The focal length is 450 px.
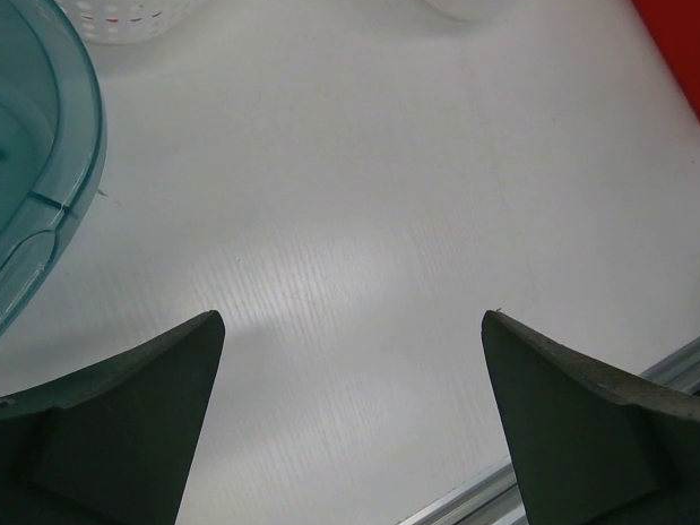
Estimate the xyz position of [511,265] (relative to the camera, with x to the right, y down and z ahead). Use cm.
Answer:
(13.7, 0.2, 37.4)

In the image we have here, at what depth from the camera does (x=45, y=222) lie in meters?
0.177

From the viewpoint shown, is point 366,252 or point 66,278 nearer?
point 66,278

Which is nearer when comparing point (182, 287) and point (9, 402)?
point (9, 402)

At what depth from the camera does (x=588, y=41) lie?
445 millimetres

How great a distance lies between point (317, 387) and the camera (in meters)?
0.297

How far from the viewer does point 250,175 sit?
29.5cm

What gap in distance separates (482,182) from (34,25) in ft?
1.005

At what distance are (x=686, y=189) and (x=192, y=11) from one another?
0.520 meters

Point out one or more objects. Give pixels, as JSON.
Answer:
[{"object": "teal container", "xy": [36, 162]}]

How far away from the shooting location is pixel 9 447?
0.196ft

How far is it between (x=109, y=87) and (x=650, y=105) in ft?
1.695

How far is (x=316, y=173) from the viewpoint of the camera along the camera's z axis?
31.4 centimetres

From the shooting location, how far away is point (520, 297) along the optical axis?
37.4 centimetres

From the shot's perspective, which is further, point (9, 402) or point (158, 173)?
point (158, 173)

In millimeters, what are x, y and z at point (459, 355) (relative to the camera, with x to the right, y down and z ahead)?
(86, 73, 344)

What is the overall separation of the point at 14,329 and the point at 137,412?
197 mm

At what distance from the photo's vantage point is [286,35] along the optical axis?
31.7cm
